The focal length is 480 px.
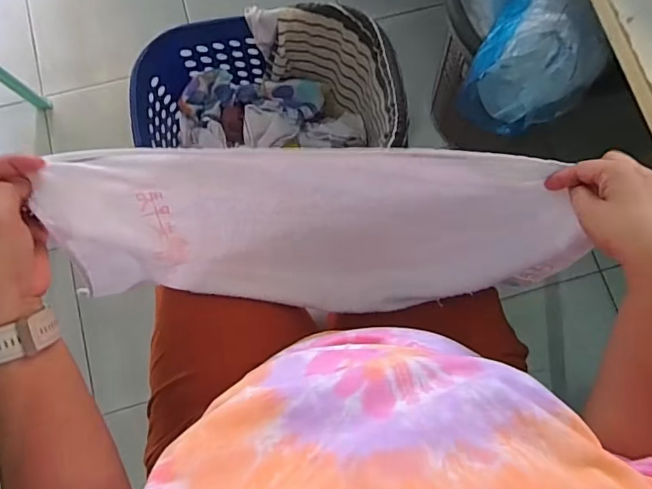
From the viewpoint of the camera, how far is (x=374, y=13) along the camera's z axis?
1394mm

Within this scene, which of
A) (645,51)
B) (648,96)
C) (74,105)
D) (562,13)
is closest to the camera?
(648,96)

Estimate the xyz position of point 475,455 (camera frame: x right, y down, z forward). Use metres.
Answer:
(0.091, 0.128, 0.293)

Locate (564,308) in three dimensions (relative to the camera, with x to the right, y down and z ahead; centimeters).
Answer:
(54.5, 14.7, 110.4)

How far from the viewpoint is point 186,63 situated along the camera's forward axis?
90.1 centimetres

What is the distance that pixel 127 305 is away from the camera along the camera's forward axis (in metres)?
1.095

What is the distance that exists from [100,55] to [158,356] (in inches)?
36.45

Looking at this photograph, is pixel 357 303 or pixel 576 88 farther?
pixel 576 88

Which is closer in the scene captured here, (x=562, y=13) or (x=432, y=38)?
(x=562, y=13)

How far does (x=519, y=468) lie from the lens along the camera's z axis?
0.283 metres

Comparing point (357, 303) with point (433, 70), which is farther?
point (433, 70)

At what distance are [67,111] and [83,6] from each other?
0.258 meters

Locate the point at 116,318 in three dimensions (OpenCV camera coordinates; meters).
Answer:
(-0.470, 0.165, 1.083)

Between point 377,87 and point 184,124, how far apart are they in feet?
1.309

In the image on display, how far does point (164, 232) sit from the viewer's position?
507 millimetres

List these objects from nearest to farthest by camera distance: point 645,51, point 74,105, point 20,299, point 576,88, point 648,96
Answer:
point 20,299
point 648,96
point 645,51
point 576,88
point 74,105

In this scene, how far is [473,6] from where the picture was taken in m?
0.798

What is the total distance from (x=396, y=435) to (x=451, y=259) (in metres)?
0.293

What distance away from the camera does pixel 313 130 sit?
0.982 meters

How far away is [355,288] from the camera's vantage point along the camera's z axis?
592 millimetres

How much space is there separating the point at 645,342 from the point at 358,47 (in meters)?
0.695

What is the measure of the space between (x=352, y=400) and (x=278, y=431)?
0.054m

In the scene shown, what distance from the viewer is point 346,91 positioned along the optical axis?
99.6cm
